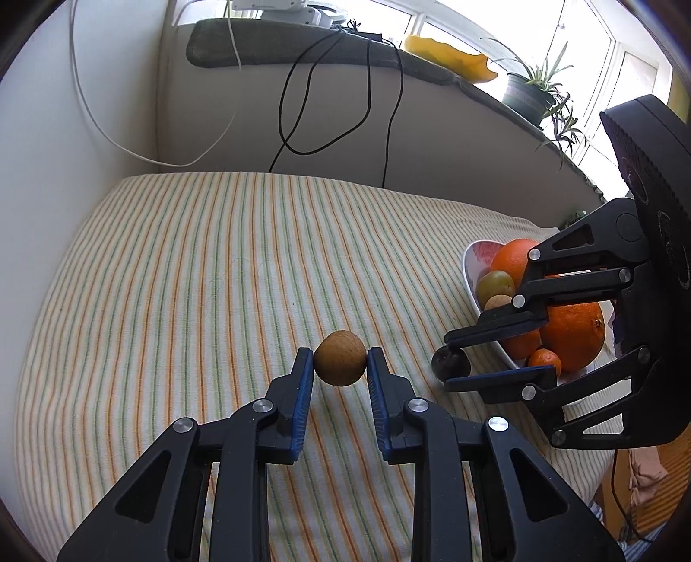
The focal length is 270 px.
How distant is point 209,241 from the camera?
18.3 cm

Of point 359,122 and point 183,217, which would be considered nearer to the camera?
point 183,217

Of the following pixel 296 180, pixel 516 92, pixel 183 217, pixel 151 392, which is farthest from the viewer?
pixel 516 92

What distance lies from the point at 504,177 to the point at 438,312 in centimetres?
52.2

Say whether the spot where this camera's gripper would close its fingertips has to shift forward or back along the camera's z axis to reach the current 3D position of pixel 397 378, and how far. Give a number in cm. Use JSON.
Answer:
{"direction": "back", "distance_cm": 3.4}

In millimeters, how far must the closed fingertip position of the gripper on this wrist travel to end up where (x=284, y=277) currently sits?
76

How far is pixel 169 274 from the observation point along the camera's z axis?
0.155 metres

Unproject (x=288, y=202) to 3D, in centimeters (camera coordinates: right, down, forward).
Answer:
(-4.9, -8.0, 24.0)

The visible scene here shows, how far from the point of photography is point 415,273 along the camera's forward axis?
220 millimetres

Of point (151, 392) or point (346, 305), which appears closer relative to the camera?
point (151, 392)

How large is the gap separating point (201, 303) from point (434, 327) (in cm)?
16.1

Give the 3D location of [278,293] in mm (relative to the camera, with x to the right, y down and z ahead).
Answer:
(-40, 4, 170)

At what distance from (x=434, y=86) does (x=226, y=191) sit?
376 millimetres

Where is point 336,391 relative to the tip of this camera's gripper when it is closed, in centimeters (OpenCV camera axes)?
(-0.2, 2.2, 0.6)

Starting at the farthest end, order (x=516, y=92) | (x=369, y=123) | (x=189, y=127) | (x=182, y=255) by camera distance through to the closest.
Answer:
1. (x=516, y=92)
2. (x=369, y=123)
3. (x=189, y=127)
4. (x=182, y=255)

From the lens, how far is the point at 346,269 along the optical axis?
0.661 feet

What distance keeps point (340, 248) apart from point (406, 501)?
18.4 cm

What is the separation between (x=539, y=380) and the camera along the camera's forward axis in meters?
0.092

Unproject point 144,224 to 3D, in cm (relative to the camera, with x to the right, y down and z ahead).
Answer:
(-16.6, -5.4, 17.7)

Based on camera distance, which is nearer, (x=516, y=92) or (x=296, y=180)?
(x=296, y=180)

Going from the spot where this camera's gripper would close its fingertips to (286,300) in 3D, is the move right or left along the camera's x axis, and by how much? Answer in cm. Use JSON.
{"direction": "left", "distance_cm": 3.4}

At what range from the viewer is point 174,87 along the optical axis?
24.6 centimetres

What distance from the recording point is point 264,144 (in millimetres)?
344

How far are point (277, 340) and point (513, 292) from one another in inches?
6.71

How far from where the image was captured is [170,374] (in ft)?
0.379

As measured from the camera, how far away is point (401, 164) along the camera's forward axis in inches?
17.44

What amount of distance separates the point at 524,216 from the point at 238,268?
2.580 feet
